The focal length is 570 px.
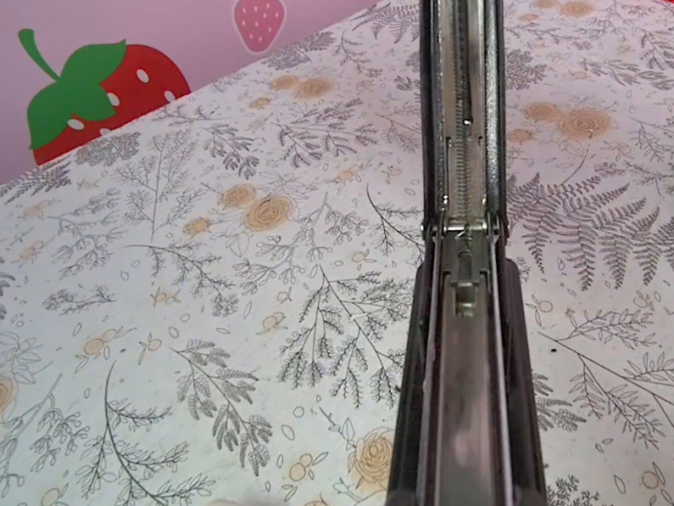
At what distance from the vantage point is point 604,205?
1.210ft

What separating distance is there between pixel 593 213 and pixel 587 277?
0.189 ft

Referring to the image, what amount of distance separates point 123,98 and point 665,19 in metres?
0.593

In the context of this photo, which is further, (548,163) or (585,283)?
(548,163)

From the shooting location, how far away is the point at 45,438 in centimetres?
37.5

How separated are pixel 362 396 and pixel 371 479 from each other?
0.045 metres

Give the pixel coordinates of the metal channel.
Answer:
(460, 324)

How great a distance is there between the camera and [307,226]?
443 millimetres

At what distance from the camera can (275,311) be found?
0.391 m

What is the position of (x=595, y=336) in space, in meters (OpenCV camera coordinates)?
(0.146, 0.045, 0.302)

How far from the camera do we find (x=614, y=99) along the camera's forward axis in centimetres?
45.0

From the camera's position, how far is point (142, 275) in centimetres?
45.4

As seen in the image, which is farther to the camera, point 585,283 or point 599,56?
point 599,56

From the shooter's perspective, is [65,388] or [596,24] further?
[596,24]

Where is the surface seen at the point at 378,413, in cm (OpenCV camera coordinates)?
(2.5, 8.0, 31.6)

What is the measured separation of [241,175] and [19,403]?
0.698ft

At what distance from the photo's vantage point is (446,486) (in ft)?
0.315

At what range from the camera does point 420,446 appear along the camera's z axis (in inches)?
4.09
